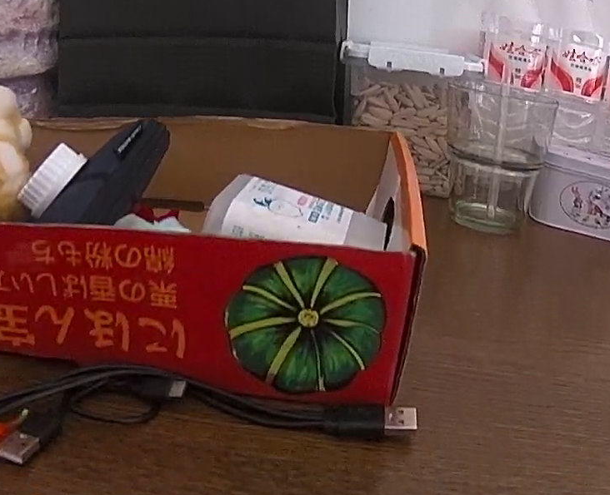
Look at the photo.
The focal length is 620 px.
**Question:** The spot at pixel (387, 56) — depth?
**Answer:** I'd estimate 49 cm.

**Question:** Looking at this photo, what's the depth of the spot at pixel (91, 237)?
**Answer:** Estimated at 22 cm.

**Question:** So how far is the spot at pixel (262, 285) from the spot at pixel (82, 12)?
**Answer:** Approximately 42 cm.

**Question:** Give me the depth of the spot at pixel (262, 285).
**Answer:** Depth: 22 cm.

**Question:** Which of the spot at pixel (50, 311) and the spot at pixel (408, 95) is at the front, depth-wise?
**Answer:** Pretty sure it's the spot at pixel (50, 311).

**Question:** depth from camera for the spot at pixel (408, 394)
**Answer:** The camera is 26 cm from the spot at pixel (408, 394).

